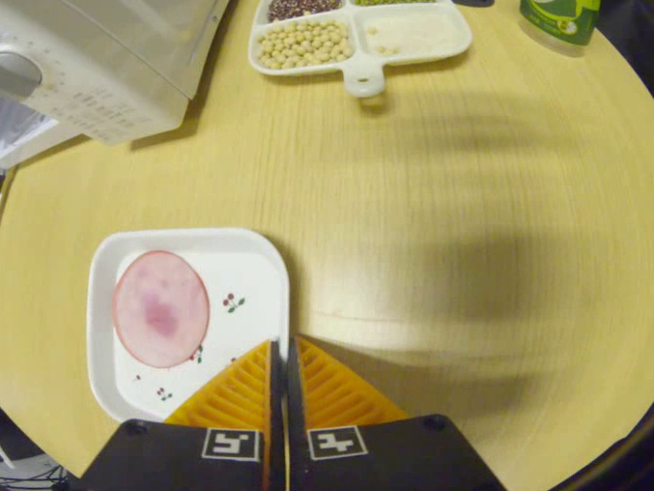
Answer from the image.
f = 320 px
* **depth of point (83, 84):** 4.5 inches
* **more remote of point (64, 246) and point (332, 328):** point (64, 246)
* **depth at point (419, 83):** 6.4 inches
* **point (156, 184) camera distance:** 7.9 inches
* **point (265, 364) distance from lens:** 4.9 inches
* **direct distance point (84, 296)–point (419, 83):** 12.3 inches
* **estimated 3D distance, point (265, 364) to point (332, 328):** 1.7 inches
